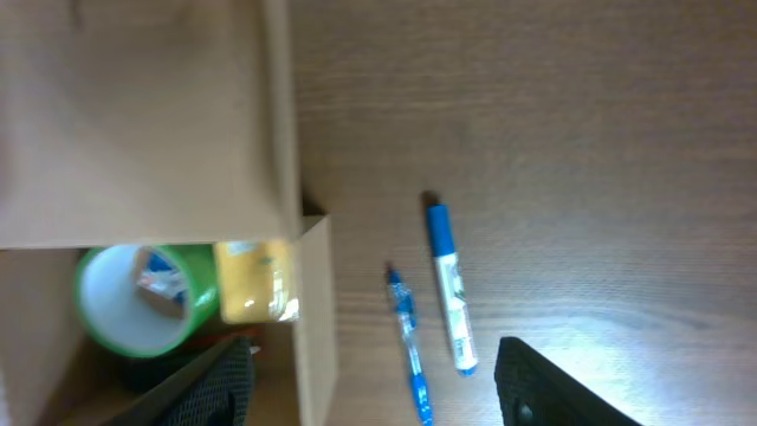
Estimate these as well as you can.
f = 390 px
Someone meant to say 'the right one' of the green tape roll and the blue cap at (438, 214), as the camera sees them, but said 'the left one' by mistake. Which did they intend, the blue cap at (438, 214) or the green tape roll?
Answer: the blue cap
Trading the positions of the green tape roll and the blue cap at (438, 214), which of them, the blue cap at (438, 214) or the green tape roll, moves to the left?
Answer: the blue cap
